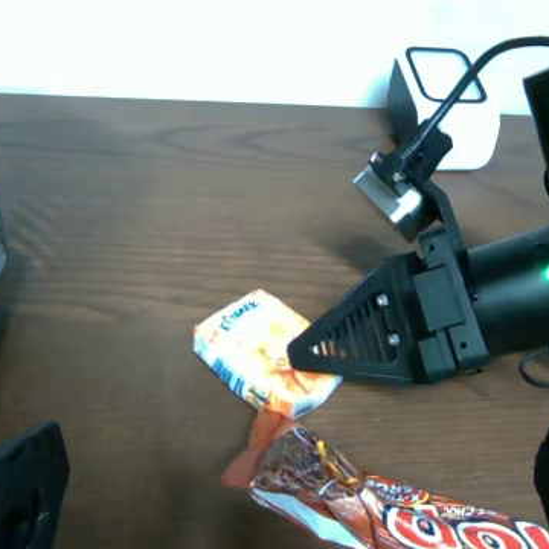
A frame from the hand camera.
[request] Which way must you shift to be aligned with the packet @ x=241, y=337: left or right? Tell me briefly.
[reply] That's left.
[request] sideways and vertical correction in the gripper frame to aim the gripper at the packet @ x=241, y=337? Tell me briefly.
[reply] You'd move 0.032 m left and 0.083 m down.
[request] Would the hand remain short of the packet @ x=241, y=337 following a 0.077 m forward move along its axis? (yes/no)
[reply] yes
